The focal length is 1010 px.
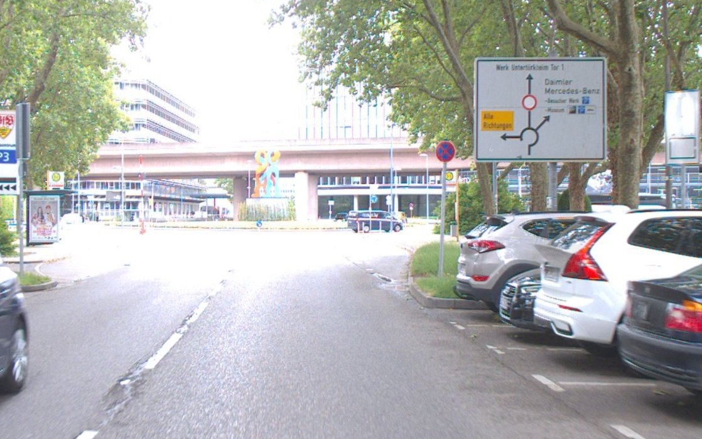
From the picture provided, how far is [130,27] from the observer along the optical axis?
36.1m

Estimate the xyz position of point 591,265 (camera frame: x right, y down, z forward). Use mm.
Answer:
(2406, 443, 10240)

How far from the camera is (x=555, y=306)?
10778 millimetres

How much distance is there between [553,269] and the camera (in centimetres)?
1117

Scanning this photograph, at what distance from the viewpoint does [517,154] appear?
64.4 feet

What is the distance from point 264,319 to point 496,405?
7.18 m

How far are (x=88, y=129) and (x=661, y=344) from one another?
60346mm

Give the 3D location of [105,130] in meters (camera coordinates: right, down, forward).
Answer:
(-17.90, -6.19, 73.26)

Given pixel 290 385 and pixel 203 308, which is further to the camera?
pixel 203 308

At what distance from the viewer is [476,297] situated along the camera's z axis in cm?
1519

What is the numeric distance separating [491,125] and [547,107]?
1097 millimetres

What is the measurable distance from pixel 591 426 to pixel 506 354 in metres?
4.01

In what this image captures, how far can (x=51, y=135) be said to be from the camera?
6435 centimetres

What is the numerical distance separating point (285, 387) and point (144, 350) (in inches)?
121

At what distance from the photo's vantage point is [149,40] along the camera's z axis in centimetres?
3753

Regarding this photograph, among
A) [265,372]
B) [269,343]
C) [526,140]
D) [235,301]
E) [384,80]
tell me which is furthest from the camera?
[384,80]

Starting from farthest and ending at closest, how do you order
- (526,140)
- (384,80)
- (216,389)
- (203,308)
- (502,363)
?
(384,80)
(526,140)
(203,308)
(502,363)
(216,389)

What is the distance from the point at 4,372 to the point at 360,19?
1096 inches

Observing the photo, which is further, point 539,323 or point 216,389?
point 539,323

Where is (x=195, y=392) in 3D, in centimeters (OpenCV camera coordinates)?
(-137, 145, 887)

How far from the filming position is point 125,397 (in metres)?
8.63

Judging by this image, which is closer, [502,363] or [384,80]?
[502,363]

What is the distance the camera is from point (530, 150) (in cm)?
1962
